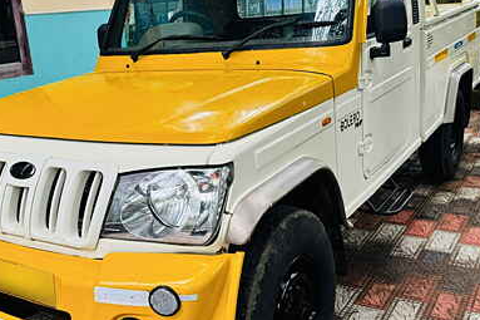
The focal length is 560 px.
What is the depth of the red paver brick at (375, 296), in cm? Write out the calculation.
Edges: (359, 303), (395, 285)
True span: about 22.8 cm
Span in the image = sqrt((395 - 359)^2 + (303 - 285)^2) = 40 px
Depth = focal length * true span / span in the image = 560 * 22.8 / 40 = 319.2 cm
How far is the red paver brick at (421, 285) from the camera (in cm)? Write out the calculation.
Edges: (403, 283), (437, 283)
True span: about 20.1 cm
Span in the image = 437 - 403 = 34 px
Depth = focal length * true span / span in the image = 560 * 20.1 / 34 = 331.1 cm
